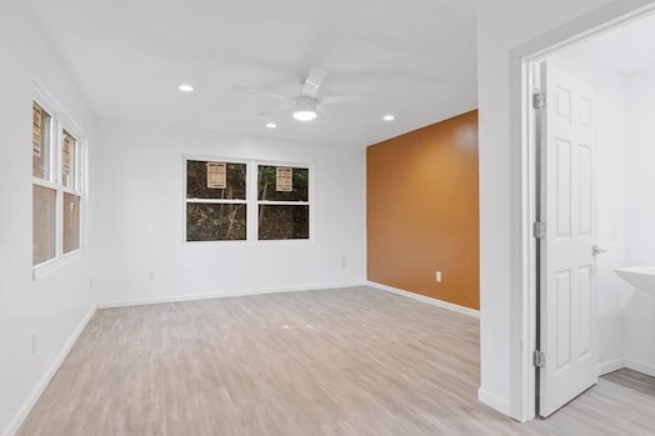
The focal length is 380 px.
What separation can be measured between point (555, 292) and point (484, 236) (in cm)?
52

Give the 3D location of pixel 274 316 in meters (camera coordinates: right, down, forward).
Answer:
(-0.64, 1.20, 4.69)

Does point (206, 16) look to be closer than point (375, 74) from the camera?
Yes

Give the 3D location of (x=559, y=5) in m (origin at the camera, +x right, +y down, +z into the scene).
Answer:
(1.18, -1.08, 1.92)

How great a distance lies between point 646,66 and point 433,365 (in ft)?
9.15

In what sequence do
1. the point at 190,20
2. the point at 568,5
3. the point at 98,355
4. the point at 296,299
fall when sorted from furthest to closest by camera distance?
the point at 296,299 > the point at 98,355 > the point at 190,20 > the point at 568,5

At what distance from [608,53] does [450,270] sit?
3.03 metres

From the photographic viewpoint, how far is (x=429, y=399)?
2.46 meters

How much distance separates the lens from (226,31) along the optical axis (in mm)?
2800

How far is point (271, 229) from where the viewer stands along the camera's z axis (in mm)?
6373

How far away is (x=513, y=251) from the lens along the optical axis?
2.18 meters

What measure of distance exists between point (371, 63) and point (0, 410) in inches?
133

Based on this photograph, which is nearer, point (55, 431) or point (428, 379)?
point (55, 431)

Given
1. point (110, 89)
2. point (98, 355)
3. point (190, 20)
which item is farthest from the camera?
point (110, 89)

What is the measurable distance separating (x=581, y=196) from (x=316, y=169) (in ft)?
15.1

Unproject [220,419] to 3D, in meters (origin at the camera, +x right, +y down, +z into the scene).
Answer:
(-0.62, 1.18, 2.27)

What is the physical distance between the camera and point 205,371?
300 centimetres

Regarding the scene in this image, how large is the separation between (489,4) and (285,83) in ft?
6.72

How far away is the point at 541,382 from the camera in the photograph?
2.21m

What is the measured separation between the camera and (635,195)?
290 cm

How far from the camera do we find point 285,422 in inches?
86.9

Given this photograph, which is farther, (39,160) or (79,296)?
(79,296)

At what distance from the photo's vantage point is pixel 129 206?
541 cm
